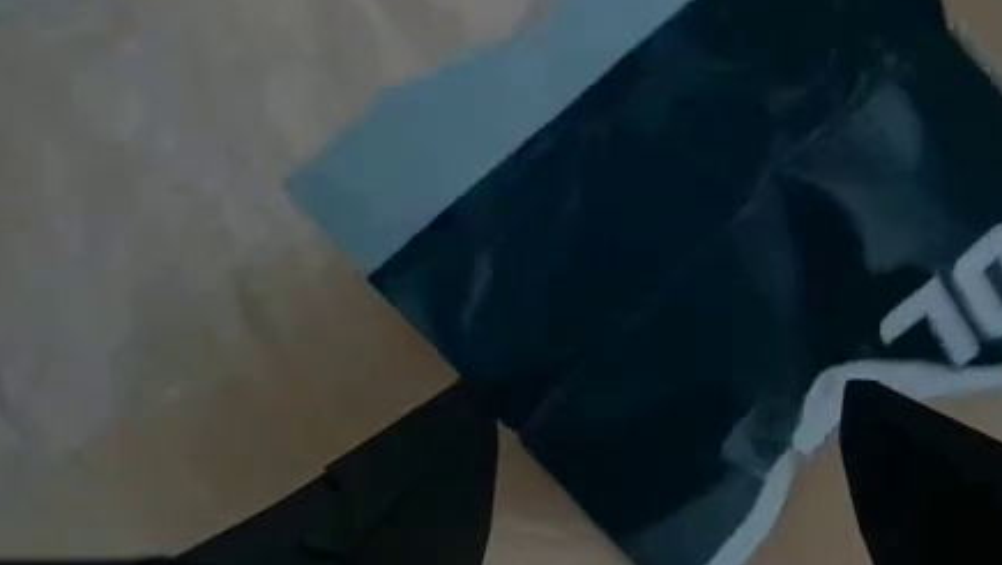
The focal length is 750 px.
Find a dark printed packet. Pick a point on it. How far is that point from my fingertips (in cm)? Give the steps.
Where the fingertips would meet: pixel (662, 410), depth: about 10.9 cm
Dark printed packet: pixel (786, 217), depth: about 12.9 cm
Forward = object depth - fingertip depth = 12.9 - 10.9 = 2.0 cm
Right of the fingertips: about 2.3 cm
Down from the fingertips: about -3.0 cm
Total distance = sqrt(forward^2 + right^2 + down^2) = sqrt(2.0^2 + 2.3^2 + (-3.0)^2) = 4.3 cm
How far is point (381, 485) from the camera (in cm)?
7.2
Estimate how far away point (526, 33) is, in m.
0.124
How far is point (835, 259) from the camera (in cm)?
13.0
